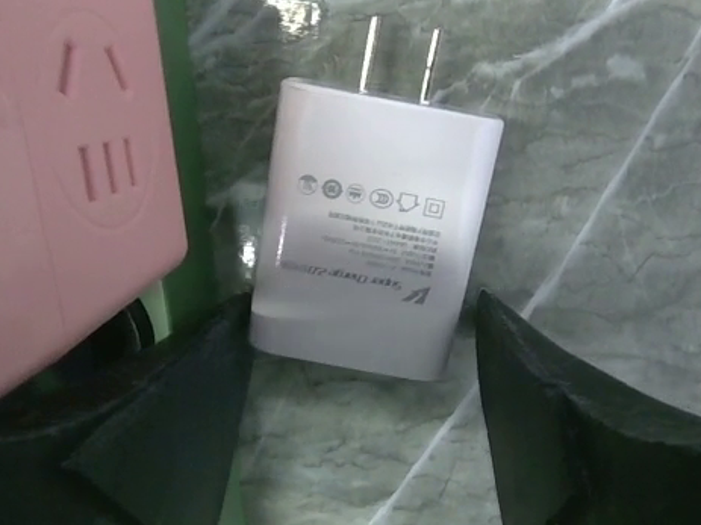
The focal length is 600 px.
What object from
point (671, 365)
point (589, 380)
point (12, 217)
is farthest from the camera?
point (671, 365)

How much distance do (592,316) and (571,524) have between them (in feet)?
0.288

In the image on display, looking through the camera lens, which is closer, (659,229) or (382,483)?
(659,229)

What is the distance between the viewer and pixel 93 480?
0.071 meters

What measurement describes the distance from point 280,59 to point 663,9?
87mm

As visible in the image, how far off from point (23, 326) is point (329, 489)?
122mm

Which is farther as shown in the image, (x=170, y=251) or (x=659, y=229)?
(x=659, y=229)

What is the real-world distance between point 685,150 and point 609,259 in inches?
1.22

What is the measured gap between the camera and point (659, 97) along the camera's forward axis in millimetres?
131

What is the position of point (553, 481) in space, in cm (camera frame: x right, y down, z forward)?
(2.6, 2.8, 7.6)

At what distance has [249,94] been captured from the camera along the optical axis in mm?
140

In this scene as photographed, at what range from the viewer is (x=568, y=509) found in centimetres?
7.1

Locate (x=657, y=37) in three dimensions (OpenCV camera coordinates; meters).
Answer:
(0.069, -0.050, 0.127)

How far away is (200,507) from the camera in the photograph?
11.1 cm

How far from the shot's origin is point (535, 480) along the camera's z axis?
0.086 meters

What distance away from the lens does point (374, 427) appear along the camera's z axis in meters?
0.165

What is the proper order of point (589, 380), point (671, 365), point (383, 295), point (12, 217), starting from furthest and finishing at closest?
point (671, 365), point (383, 295), point (589, 380), point (12, 217)

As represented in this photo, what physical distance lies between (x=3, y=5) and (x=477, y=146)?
8.2 cm

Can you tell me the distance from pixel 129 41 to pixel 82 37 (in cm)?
1.3

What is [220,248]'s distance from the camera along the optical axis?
152mm

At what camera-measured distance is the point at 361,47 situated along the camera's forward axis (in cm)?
13.4

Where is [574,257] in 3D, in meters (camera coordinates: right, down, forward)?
(0.055, -0.001, 0.144)

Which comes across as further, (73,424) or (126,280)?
(126,280)
